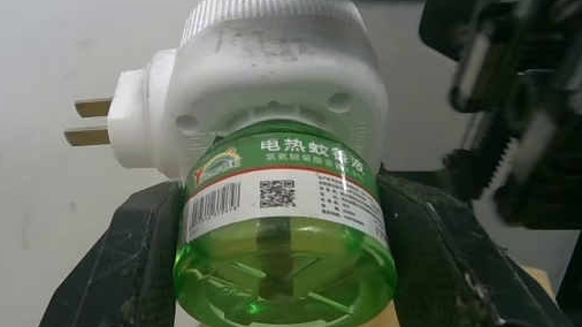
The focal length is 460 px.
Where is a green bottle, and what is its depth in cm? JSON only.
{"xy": [284, 256], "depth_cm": 7.2}
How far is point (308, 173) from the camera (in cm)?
7.8
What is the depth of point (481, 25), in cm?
12.2
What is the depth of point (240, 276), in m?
0.076
